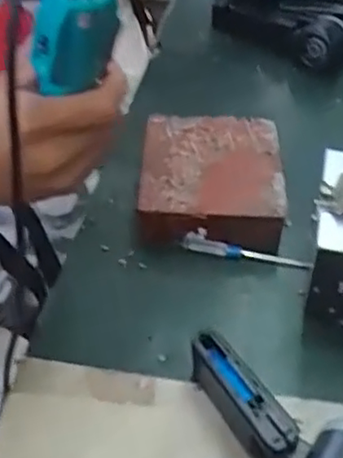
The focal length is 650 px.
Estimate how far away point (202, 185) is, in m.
0.60
